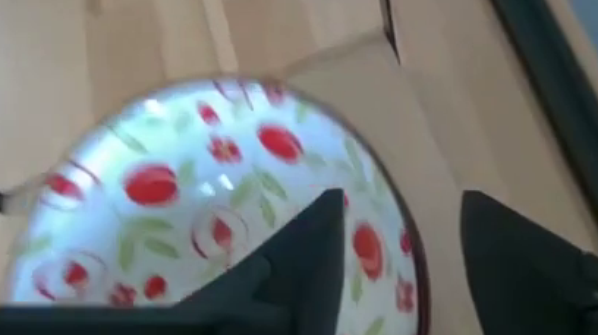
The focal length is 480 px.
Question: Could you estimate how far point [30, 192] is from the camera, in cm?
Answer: I'd estimate 27.1 centimeters.

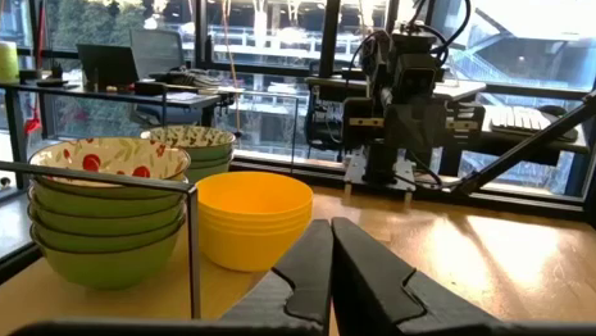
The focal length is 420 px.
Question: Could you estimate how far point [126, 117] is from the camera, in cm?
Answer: I'd estimate 329.9 centimeters.

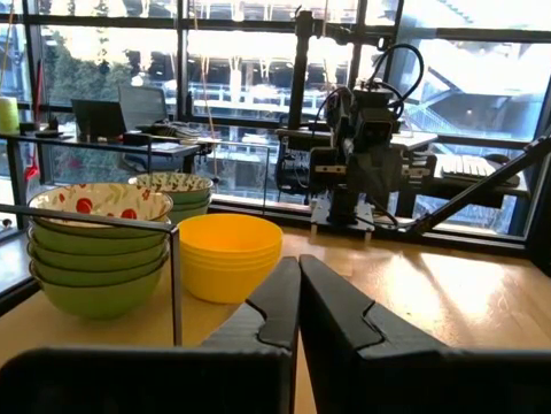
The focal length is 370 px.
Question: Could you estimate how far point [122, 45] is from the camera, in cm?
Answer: I'd estimate 318.4 centimeters.

